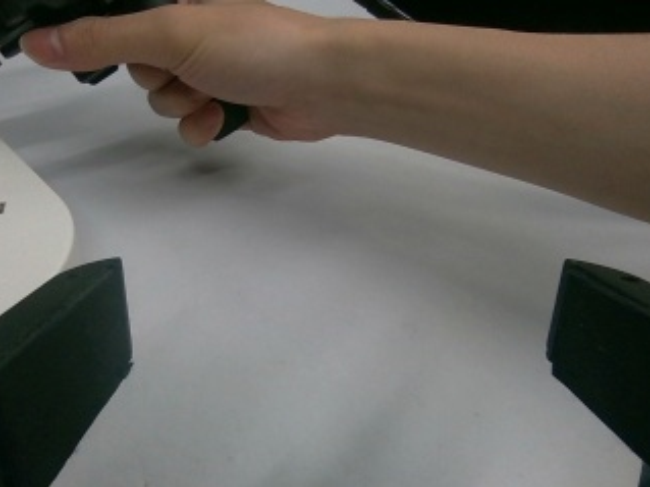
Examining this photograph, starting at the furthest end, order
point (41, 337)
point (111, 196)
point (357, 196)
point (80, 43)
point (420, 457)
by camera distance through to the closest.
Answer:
1. point (357, 196)
2. point (111, 196)
3. point (80, 43)
4. point (420, 457)
5. point (41, 337)

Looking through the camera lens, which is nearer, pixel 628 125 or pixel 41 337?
pixel 41 337

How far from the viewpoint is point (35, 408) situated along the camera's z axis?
6.0 centimetres

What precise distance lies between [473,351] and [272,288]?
9.7 cm

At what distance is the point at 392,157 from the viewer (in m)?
0.322

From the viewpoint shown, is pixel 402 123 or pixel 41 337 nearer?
pixel 41 337

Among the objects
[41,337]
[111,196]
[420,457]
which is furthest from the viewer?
[111,196]

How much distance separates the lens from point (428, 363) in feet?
0.638

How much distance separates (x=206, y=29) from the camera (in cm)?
18.6

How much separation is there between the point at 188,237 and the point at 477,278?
15.4cm

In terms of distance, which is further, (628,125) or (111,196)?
(111,196)

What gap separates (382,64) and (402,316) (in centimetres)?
11.5

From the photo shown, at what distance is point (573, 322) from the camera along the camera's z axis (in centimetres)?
8.1

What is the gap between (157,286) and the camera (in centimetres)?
19.3

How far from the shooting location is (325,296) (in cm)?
21.0

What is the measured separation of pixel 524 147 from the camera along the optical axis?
0.199 metres

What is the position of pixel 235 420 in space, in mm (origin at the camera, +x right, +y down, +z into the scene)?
(-32, 64, 156)

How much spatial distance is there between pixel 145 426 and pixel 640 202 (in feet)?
0.727

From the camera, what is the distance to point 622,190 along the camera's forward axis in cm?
19.9

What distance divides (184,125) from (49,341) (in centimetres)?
18.0

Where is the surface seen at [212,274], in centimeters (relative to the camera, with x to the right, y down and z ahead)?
(-5.3, 1.4, 20.5)

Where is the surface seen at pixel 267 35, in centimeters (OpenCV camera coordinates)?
(-2.5, -9.1, 19.1)

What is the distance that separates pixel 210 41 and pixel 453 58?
10.4 centimetres
